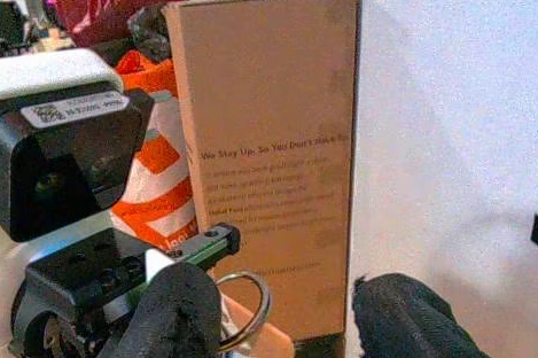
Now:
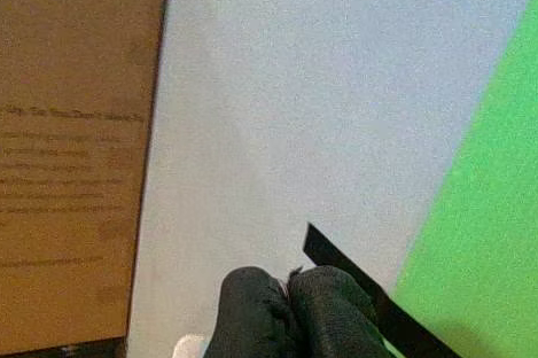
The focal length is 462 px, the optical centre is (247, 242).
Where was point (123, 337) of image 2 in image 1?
[341, 333]
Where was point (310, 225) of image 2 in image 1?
[537, 217]
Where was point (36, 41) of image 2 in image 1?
[257, 93]
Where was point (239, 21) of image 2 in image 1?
[437, 39]
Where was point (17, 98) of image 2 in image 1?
[247, 141]
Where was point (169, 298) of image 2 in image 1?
hidden
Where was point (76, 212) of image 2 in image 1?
[296, 227]
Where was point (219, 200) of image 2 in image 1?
[432, 202]
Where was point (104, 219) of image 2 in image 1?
[320, 230]
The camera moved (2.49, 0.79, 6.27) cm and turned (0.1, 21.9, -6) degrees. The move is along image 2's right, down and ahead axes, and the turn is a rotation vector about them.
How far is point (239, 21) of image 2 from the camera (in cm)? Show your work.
In image 1: (437, 39)
Lens distortion: small
With the camera's turn undone = (437, 39) rotated by (-0.1, -21.9, 6) degrees = (269, 67)
Shift in y = 67 - 21 = 46 px
Pixels from centre = 67 - 242 = -175 px
Depth = (focal length · move down - pixels from centre · move ahead) / shift = (462 · 0.79 - (-175) · 6.27) / 46 = (364.98 - (-1097.25)) / 46 = 1462.23 / 46 = 31.8 cm
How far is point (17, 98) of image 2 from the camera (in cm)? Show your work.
In image 1: (247, 141)
Lens distortion: small
With the camera's turn undone = (247, 141) rotated by (-0.1, -21.9, 6) degrees = (74, 125)
Shift in x = 74 - 17 = 57 px
Pixels from centre = 74 - 247 = -173 px
Depth = (focal length · move right - pixels from centre · move ahead) / shift = (462 · 2.49 - (-173) · 6.27) / 57 = (1150.38 - (-1084.71)) / 57 = 2235.09 / 57 = 39.2 cm
